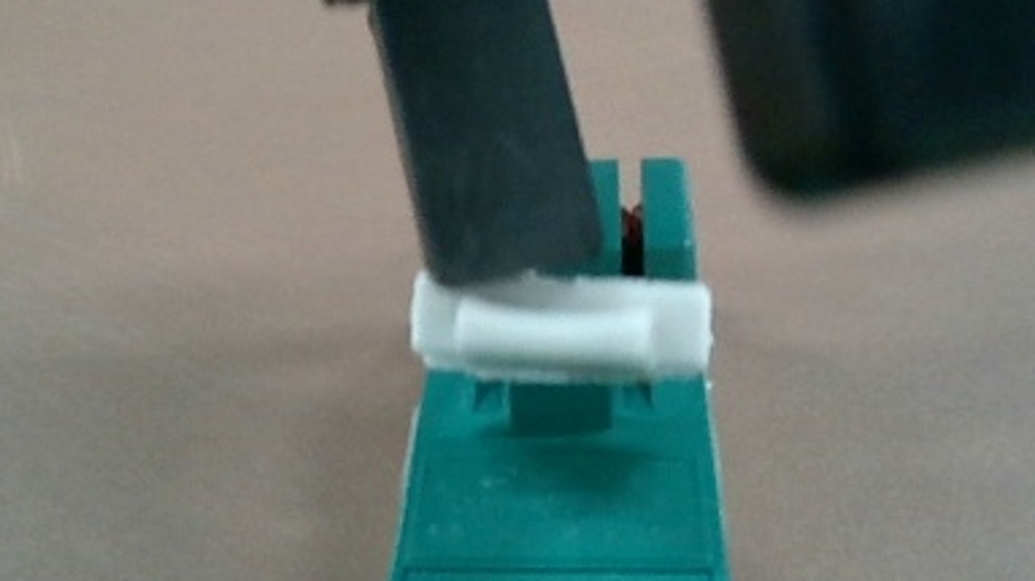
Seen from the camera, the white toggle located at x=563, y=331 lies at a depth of 12.7 cm.
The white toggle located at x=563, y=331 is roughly 1.3 cm across.
